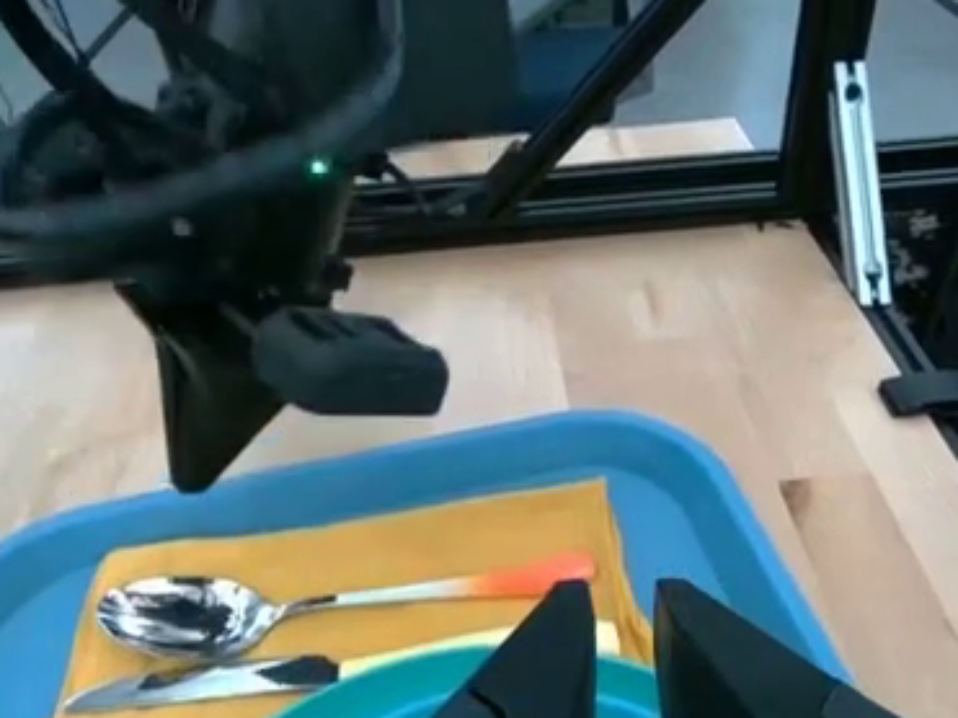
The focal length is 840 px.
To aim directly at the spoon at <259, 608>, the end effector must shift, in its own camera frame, down.
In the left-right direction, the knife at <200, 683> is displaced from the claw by 5.7 inches to the left.
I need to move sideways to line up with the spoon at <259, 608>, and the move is 5.0 inches to the left.
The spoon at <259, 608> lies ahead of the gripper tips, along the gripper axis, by 8.4 inches.
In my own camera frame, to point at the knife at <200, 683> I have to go down.
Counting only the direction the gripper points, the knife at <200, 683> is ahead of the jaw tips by 7.3 inches.
